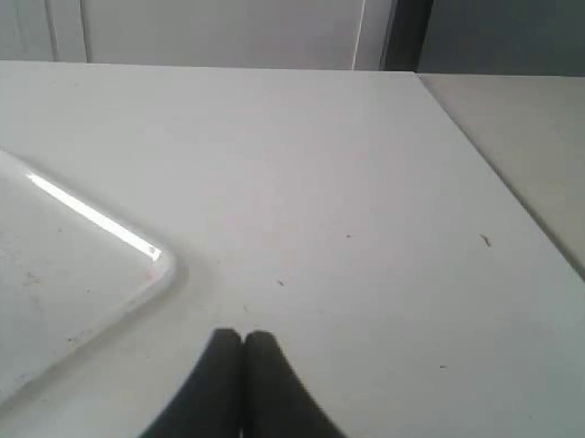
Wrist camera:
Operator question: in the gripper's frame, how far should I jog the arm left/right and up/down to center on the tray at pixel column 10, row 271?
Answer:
15.1 cm left, 8.5 cm down.
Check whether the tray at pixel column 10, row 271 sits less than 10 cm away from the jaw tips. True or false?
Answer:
False.
